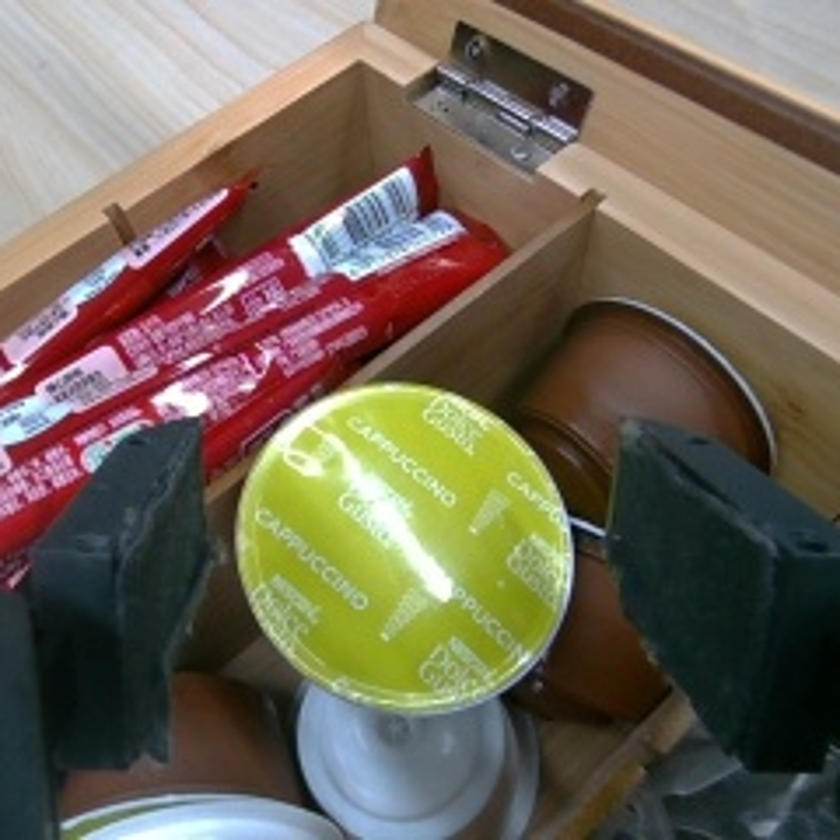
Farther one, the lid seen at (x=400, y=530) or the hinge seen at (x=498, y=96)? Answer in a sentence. Of the two, the lid seen at (x=400, y=530) and the hinge seen at (x=498, y=96), the farther is the hinge.
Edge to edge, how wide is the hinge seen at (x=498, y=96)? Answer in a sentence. For the hinge seen at (x=498, y=96), the width is 1.9 centimetres.
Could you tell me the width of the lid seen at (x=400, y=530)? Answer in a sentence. The breadth of the lid seen at (x=400, y=530) is about 5.3 centimetres.
